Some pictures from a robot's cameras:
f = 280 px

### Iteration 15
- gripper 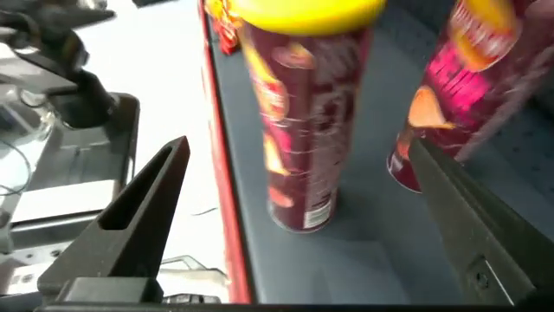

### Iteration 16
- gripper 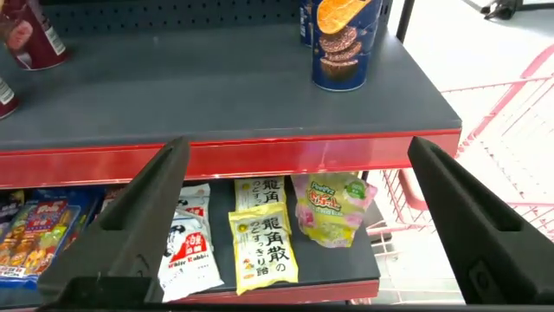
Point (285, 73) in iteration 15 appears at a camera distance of 13.3 centimeters.
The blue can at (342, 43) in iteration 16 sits 34.2 centimeters from the camera.
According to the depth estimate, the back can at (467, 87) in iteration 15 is 19.0 centimeters from the camera.
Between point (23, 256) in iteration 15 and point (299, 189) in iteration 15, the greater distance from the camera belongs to point (23, 256) in iteration 15.
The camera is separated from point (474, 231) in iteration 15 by 8.0 centimeters.
